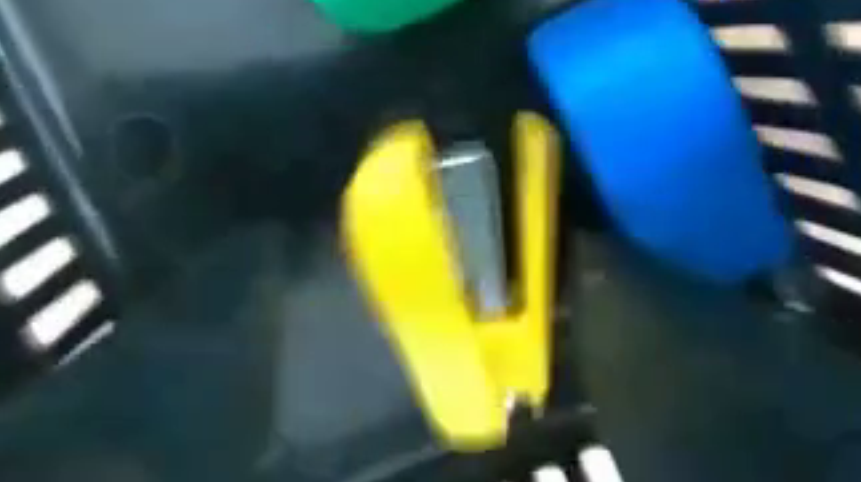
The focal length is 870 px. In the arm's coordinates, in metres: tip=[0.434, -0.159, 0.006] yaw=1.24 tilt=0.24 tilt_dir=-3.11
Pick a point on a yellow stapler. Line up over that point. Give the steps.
Yellow stapler: at (459, 307)
Where the gripper would land: (437, 263)
Error right in the image ~ 0.002 m
Error up in the image ~ -0.006 m
Image right, in the arm's axes = (cos(yaw), sin(yaw)) = (cos(1.24), sin(1.24)) = (0.325, 0.946)
Image up, in the arm's axes = (-sin(yaw), cos(yaw)) = (-0.946, 0.325)
Move = error right * image right + error up * image up = 0.002 * (0.325, 0.946) + (-0.006) * (-0.946, 0.325) = (0.006, 0.000) m
Target = tip + move = (0.434, -0.159) + (0.006, 0.000) = (0.440, -0.159) m
Length of the move = sqrt(0.006**2 + 0.000**2) = 0.006 m
Lined up before the move (within 0.02 m)? 0.006 < 0.02, so yes
